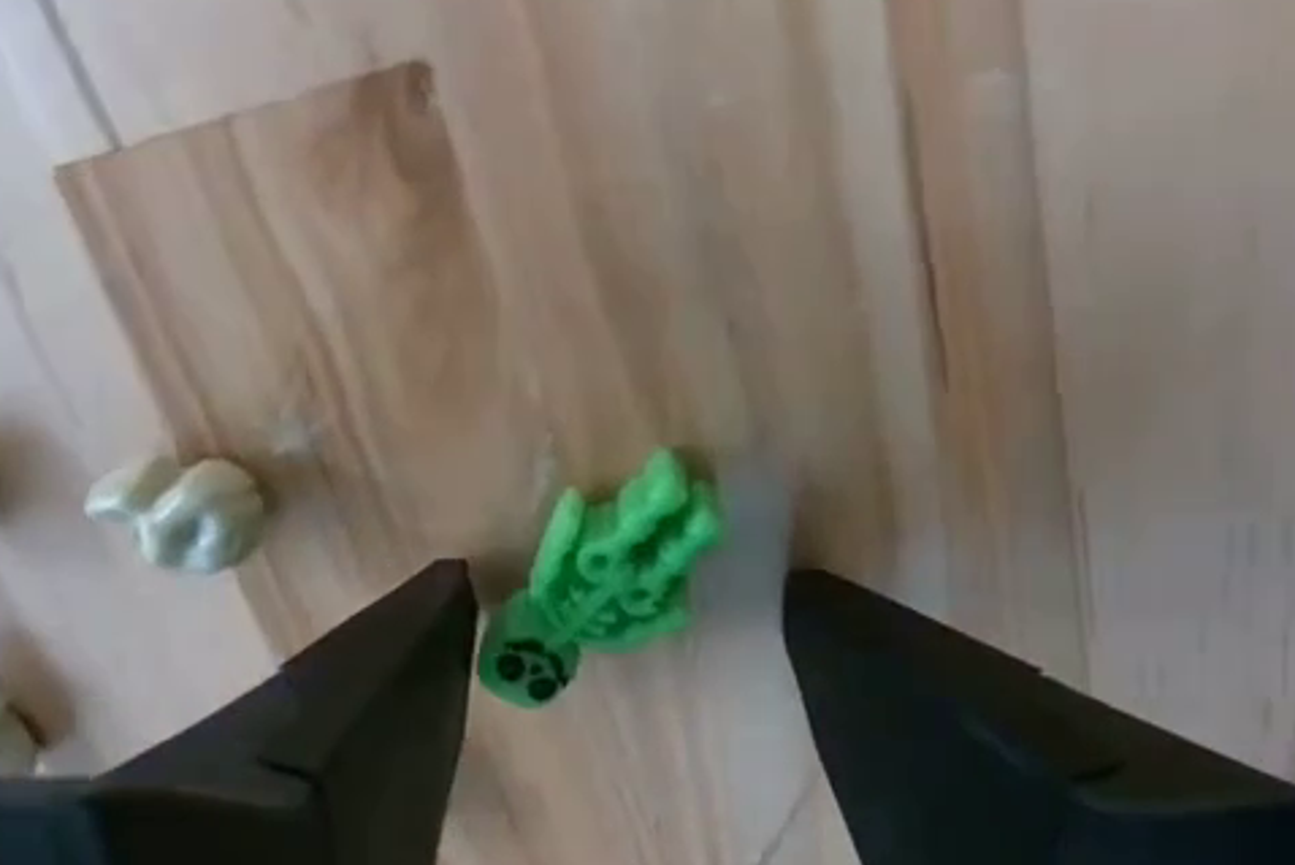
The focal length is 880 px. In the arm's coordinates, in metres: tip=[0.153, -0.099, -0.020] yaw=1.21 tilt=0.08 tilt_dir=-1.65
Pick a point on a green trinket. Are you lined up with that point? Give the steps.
Green trinket: at (602, 570)
Going straight down, the gripper lands at: (652, 607)
Offset right in the image ≈ -0.006 m
Offset up in the image ≈ 0.008 m
Image right, in the arm's axes = (cos(yaw), sin(yaw)) = (cos(1.21), sin(1.21)) = (0.353, 0.936)
Image up, in the arm's axes = (-sin(yaw), cos(yaw)) = (-0.936, 0.353)
Move = offset right · image right + offset up · image up = -0.006 · (0.353, 0.936) + 0.008 · (-0.936, 0.353) = (-0.010, -0.003) m
Goal = tip + move = (0.153, -0.099) + (-0.010, -0.003) = (0.143, -0.102) m
Distance to move = √((-0.010)² + (-0.003)²) = 0.010 m
Lined up (within 0.02 m)? 0.010 < 0.02, so yes
